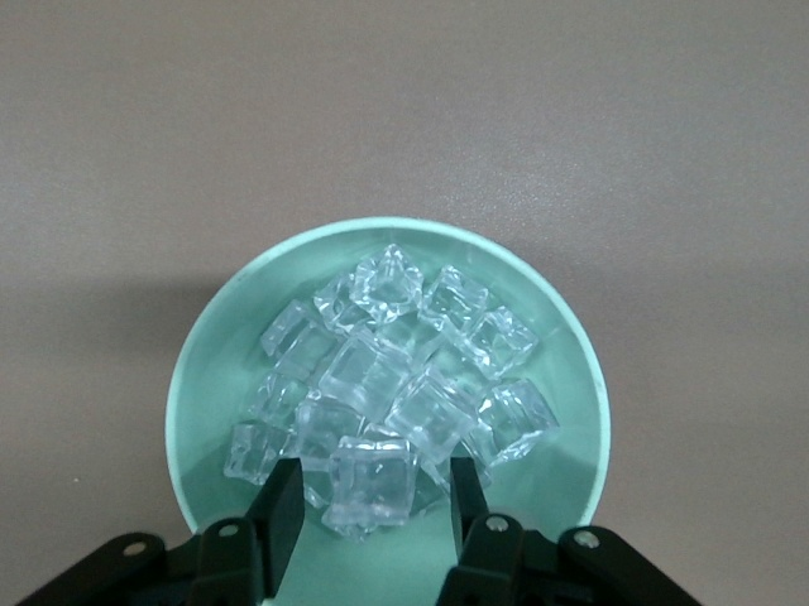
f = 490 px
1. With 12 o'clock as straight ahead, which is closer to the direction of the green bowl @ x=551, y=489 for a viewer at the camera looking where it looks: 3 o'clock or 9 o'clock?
3 o'clock
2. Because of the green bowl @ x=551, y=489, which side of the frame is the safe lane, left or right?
Left
